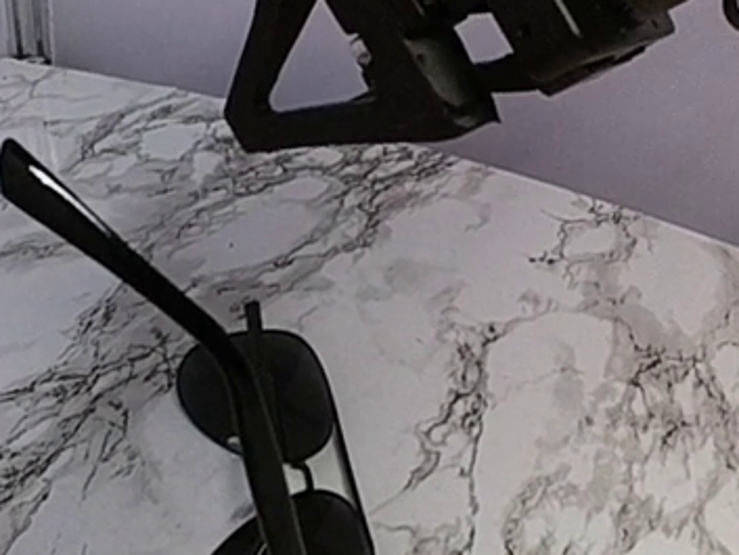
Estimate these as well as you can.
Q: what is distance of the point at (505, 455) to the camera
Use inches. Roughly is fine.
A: Roughly 10 in from the viewpoint.
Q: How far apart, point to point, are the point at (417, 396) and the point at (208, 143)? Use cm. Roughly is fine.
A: approx 24 cm
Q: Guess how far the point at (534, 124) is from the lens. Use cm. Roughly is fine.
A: Depth: 48 cm.
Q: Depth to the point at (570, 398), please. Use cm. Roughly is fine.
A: Looks like 27 cm.
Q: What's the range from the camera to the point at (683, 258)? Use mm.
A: I'd estimate 375 mm.
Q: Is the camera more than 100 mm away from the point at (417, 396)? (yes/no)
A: Yes
